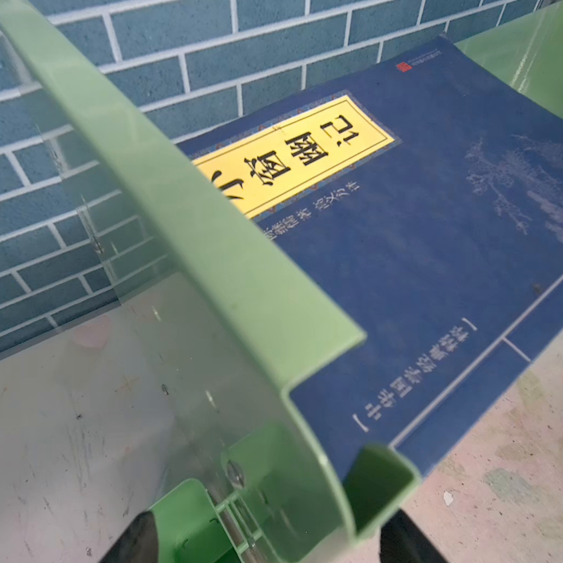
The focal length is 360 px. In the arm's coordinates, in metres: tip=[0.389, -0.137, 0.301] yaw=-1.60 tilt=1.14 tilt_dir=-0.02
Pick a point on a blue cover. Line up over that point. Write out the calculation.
Blue cover: pixel (463, 239)
Going straight down, the gripper lands at: (263, 526)
Gap right in the image: about 0.070 m
Gap up in the image: about 0.078 m
Image right, in the arm's axes = (cos(yaw), sin(yaw)) = (cos(-1.60), sin(-1.60)) = (-0.029, -1.000)
Image up, in the arm's axes = (-sin(yaw), cos(yaw)) = (1.000, -0.029)
Move = gap right * image right + gap up * image up = 0.070 * (-0.029, -1.000) + 0.078 * (1.000, -0.029) = (0.076, -0.072) m
New position = tip + move = (0.389, -0.137) + (0.076, -0.072) = (0.465, -0.209) m
Length of the move = sqrt(0.076^2 + (-0.072)^2) = 0.105 m
Lined up already (within 0.02 m)? 0.105 >= 0.02, so no
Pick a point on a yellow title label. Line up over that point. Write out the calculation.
Yellow title label: pixel (272, 165)
Going straight down, the gripper lands at: (263, 526)
Gap right in the image: about 0.004 m
Gap up in the image: about 0.112 m
Image right, in the arm's axes = (cos(yaw), sin(yaw)) = (cos(-1.60), sin(-1.60)) = (-0.029, -1.000)
Image up, in the arm's axes = (-sin(yaw), cos(yaw)) = (1.000, -0.029)
Move = gap right * image right + gap up * image up = 0.004 * (-0.029, -1.000) + 0.112 * (1.000, -0.029) = (0.112, -0.007) m
New position = tip + move = (0.389, -0.137) + (0.112, -0.007) = (0.501, -0.144) m
Length of the move = sqrt(0.112^2 + (-0.007)^2) = 0.112 m
Lined up already (within 0.02 m)? 0.112 >= 0.02, so no
